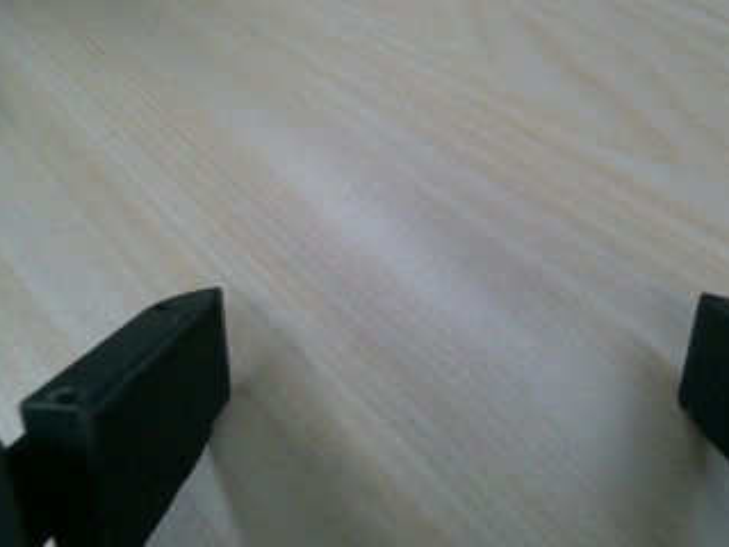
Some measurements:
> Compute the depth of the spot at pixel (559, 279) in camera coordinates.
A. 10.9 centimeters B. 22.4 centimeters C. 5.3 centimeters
A
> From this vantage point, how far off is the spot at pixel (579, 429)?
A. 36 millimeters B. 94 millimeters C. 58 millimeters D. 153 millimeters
B
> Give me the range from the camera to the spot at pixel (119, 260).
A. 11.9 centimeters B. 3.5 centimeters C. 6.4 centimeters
A
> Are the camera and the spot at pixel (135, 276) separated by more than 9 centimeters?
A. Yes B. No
A
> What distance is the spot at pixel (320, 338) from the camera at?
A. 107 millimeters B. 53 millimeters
A
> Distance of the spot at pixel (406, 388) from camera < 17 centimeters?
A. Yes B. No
A
